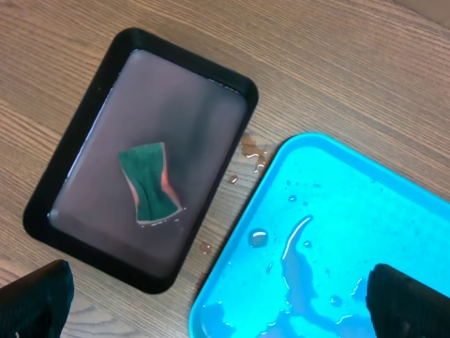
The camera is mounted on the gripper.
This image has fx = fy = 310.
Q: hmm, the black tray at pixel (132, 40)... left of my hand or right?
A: Left
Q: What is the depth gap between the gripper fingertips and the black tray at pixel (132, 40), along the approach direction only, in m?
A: About 0.343 meters
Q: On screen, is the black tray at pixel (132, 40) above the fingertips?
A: Yes
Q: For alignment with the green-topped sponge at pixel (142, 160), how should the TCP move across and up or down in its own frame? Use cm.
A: Left by 9.1 centimeters, then down by 7.4 centimeters
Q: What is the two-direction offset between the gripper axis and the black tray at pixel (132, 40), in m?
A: Left by 0.111 meters, then up by 0.050 meters
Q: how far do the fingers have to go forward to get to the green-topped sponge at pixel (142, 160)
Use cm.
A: About 25.4 centimeters
